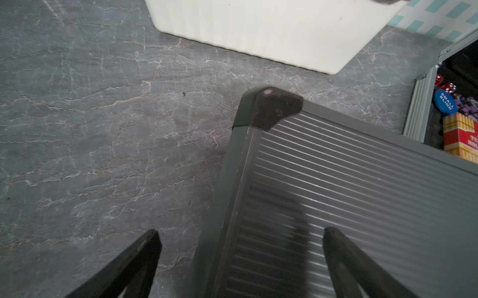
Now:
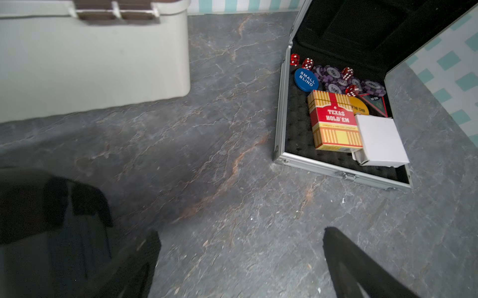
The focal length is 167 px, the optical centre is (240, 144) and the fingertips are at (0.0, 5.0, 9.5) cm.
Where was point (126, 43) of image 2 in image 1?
[351, 11]
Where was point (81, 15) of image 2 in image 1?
out of view
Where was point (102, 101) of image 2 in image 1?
[281, 54]
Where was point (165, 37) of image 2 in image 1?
[378, 19]
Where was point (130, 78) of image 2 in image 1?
[319, 42]
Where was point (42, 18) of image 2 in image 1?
out of view
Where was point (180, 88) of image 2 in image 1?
[336, 67]
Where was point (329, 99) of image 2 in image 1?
[473, 126]
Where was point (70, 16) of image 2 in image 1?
out of view
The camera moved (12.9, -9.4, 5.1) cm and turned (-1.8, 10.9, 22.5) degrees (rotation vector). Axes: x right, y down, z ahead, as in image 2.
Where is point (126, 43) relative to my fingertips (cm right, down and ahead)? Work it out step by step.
Same point in image 1: (351, 11)
Lens distortion: small
Corrected for the turn = (351, 11) rotated by (1.8, -10.9, -22.5) degrees = (258, -13)
Shift in x = 258 − 126 = 132 px
Pixels from centre = 258 − 240 = 18 px
Depth = (focal length × move right − pixels from centre × move ahead) / shift = (167 × 12.9 − 18 × 5.1) / 132 = (2154.3 − 91.8) / 132 = 2062.5 / 132 = 15.6 cm
Right of the camera ≈ -10.7 cm
Down from the camera ≈ -8.9 cm
Offset = (right, down, depth) − fingertips = (-10.7, -8.9, 15.6) − (0.0, 5.0, 9.5) = (-10.7, -13.9, 6.1) cm
If I closed now, would that point be between the fingertips? no
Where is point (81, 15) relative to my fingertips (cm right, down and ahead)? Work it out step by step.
Same point in image 1: out of view, so can't triangulate
Depth ≈ 11.0 cm
Right of the camera ≈ -10.6 cm
Down from the camera ≈ -8.0 cm
Offset = (right, down, depth) − fingertips = (-10.6, -8.0, 11.0) − (0.0, 5.0, 9.5) = (-10.6, -13.0, 1.5) cm
If I closed now, would that point be between the fingertips? no
